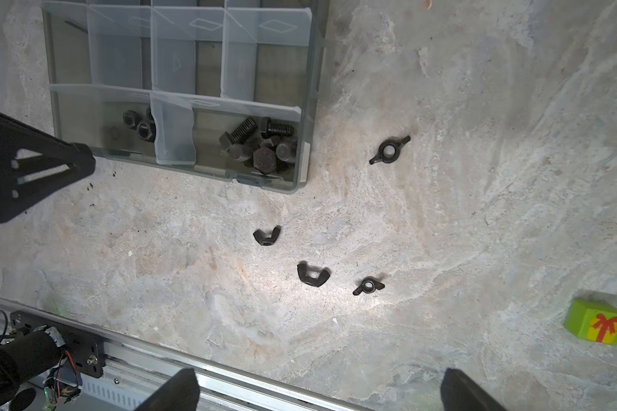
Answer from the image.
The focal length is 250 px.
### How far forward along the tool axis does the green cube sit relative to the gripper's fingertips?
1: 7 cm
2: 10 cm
2

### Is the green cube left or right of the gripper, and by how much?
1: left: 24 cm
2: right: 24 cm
2

